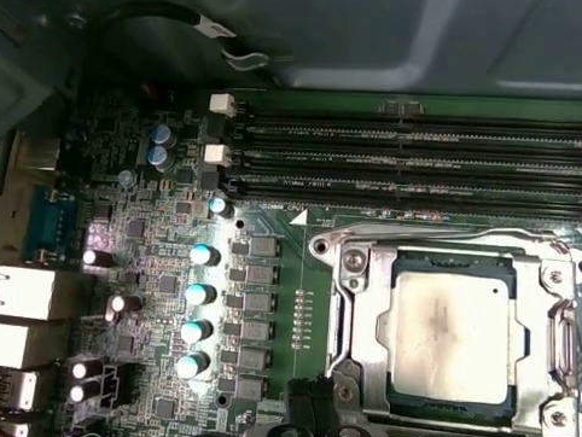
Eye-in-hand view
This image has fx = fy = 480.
> What's the z-distance of the green motherboard seen at (131,251) from the camera (m)? No need to be exact. Digits only.
0.19
> Now determine: point (535,418) or point (266,77), which is farther from the camera?
point (266,77)
> Are the camera and the cpu cover seen at (455,264) separated by more than 0.08 m?
Yes.
> Which object has the greater depth, point (13,91) or point (546,289)?
point (546,289)
> In this picture, how far from the camera is point (508,249) (m)? No need to be exact. Digits only.
0.17
> What distance separates point (254,187) from the camera (m)? No need to be exact. Digits only.
0.19
> In the actual world, the cpu cover seen at (455,264) is how far from point (546,289) (m)? No need to be exact. Digits only.
0.03
> Is point (298,231) at less than 0.1 m from the camera?
No.
